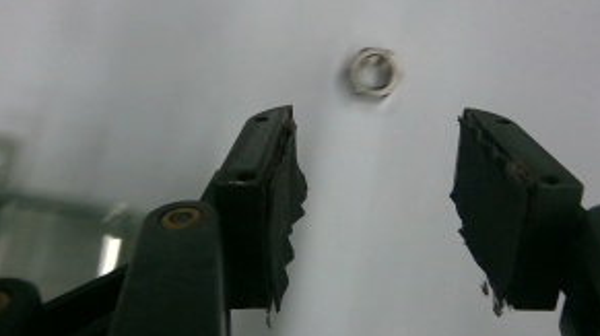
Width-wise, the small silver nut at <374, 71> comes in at 23 millimeters.
